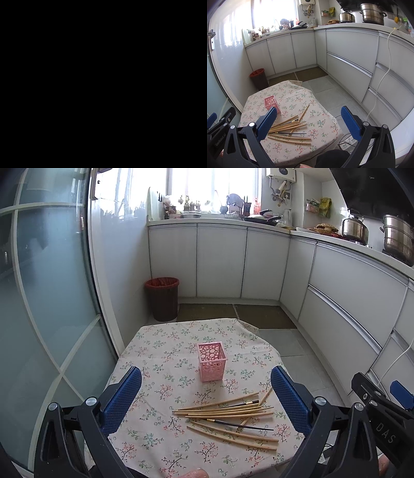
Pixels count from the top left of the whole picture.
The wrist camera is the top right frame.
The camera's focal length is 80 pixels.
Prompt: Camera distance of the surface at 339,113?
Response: about 699 millimeters

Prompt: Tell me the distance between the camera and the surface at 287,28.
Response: about 1291 millimeters

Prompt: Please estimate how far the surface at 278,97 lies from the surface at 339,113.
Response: about 583 millimeters

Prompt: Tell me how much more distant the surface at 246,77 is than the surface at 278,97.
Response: about 297 millimeters

